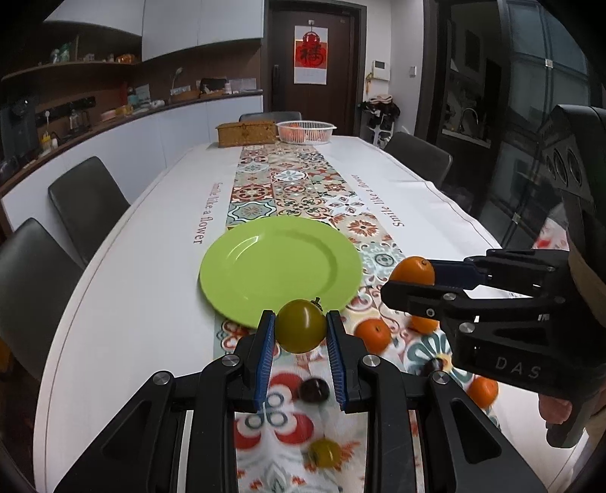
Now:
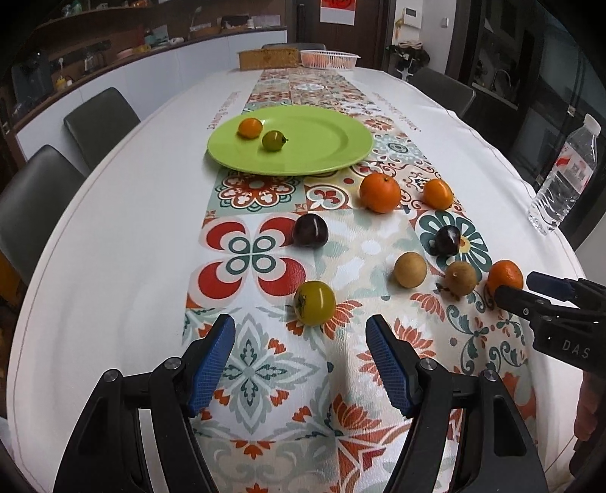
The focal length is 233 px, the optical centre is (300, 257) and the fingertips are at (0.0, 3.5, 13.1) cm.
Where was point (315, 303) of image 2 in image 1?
[326, 459]
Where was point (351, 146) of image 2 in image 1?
[340, 277]
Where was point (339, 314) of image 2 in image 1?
[343, 454]
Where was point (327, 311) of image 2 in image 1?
[335, 460]
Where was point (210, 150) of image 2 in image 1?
[202, 285]
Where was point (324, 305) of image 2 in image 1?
[333, 458]
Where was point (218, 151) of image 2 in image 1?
[212, 292]
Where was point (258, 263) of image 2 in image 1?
[272, 419]
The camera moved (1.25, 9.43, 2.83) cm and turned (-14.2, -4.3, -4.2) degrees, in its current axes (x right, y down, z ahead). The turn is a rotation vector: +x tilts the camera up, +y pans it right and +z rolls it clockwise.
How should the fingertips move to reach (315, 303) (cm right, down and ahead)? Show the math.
Match in image 1: (326, 459)
Lens distortion: too large to triangulate
Depth by eye ≈ 13.7 cm
Right of the camera = (x - centre x) * depth / focal length = (315 - 300) * 13.7 / 233 = 0.9 cm
Down from the camera = (y - centre y) * depth / focal length = (303 - 257) * 13.7 / 233 = 2.7 cm
From the fingertips = (right, down, depth) - fingertips = (0.9, 2.7, 13.7) - (0.0, 3.5, 13.1) = (0.9, -0.8, 0.6) cm
Would the fingertips close on that exact spot? maybe
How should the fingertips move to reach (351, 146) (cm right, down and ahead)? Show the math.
Match in image 1: (340, 277)
Lens distortion: too large to triangulate
Depth by eye ≈ 26.5 cm
Right of the camera ≈ 6.4 cm
Down from the camera ≈ -13.9 cm
From the fingertips = (right, down, depth) - fingertips = (6.4, -13.9, 26.5) - (0.0, 3.5, 13.1) = (6.4, -17.4, 13.4) cm
Would the fingertips close on that exact spot? no
